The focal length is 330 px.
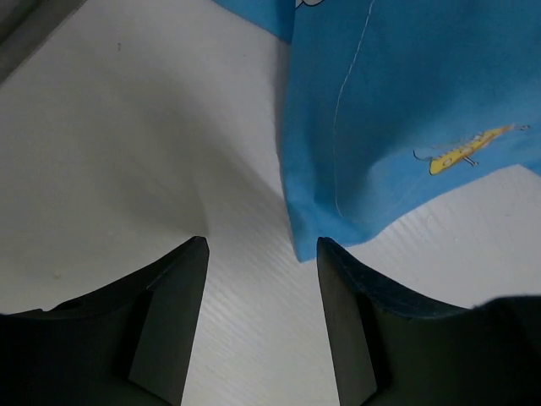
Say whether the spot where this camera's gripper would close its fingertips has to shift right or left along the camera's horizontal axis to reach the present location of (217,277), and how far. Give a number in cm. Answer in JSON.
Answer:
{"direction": "left", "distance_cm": 2.2}

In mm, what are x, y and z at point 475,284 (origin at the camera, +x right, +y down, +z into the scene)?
(126, 48, 204)

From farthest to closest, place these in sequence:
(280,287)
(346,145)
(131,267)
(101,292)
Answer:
(280,287), (131,267), (346,145), (101,292)

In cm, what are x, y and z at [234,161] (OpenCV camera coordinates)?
(-1.7, -2.0, 14.5)

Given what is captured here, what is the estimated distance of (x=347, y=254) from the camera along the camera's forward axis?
0.386 feet

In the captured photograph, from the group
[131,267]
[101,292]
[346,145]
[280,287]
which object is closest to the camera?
[101,292]

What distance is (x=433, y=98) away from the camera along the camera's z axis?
4.04 inches

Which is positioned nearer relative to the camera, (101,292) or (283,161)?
(101,292)

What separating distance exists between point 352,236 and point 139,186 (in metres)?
0.103

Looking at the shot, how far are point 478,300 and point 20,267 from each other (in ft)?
0.837

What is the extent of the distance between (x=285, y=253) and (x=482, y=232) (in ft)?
0.381

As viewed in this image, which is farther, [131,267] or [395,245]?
[395,245]

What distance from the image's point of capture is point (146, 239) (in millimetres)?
152

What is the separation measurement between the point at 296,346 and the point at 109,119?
0.509ft

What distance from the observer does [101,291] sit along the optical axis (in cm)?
8.6

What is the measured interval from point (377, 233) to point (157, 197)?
10.9 centimetres

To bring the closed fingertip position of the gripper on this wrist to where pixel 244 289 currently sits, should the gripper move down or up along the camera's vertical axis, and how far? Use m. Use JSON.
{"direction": "down", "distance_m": 0.027}

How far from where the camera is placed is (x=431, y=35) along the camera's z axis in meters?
0.098

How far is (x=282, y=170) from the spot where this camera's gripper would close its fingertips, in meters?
0.035

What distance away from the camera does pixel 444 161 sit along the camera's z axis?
5.68 inches

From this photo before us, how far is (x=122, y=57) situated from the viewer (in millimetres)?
122

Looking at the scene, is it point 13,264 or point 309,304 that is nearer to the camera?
point 13,264

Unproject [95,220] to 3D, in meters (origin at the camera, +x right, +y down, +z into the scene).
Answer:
(-0.077, 0.006, 0.144)

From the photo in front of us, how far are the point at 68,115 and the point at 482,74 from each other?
0.143m

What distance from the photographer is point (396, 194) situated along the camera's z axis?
0.473 feet

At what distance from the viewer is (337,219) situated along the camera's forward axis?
0.156m

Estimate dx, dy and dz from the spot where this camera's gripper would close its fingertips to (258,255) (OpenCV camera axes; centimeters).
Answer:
(-0.2, 0.7, 1.7)
